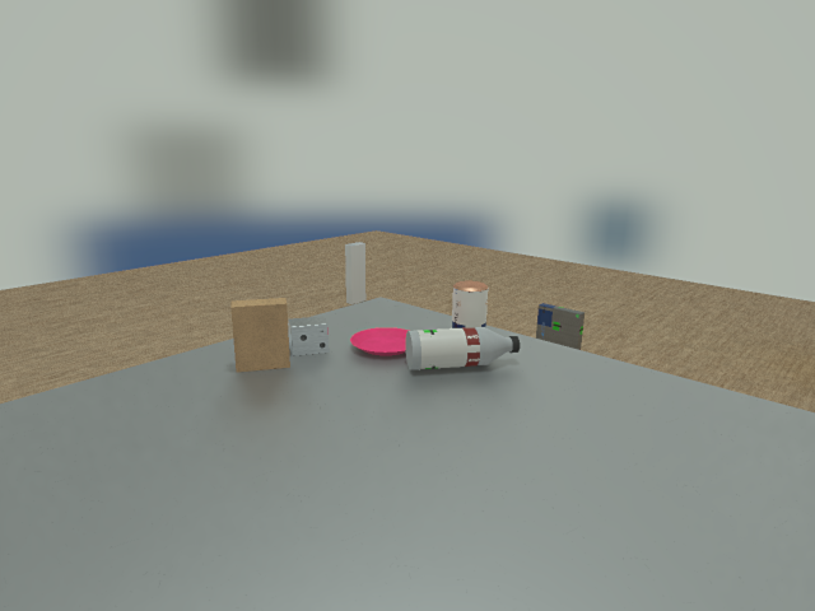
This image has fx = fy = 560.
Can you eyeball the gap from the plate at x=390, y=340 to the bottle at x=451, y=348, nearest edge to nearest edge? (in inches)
0.6

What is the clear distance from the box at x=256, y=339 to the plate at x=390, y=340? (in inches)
4.7

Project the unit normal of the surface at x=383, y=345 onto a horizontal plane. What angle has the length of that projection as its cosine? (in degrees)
85

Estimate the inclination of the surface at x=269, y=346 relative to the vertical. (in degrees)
0

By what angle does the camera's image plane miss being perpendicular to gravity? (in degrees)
73

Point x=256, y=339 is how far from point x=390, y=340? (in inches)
10.7

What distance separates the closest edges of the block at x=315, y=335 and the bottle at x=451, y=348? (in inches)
5.8

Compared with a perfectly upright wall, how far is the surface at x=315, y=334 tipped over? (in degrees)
0

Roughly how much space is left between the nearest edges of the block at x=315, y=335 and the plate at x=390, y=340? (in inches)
1.7

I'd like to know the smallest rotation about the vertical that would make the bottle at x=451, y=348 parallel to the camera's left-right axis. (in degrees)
11

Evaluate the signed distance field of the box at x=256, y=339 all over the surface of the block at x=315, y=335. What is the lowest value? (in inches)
0.7

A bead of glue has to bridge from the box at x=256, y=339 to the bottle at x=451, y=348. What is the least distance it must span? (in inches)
8.0

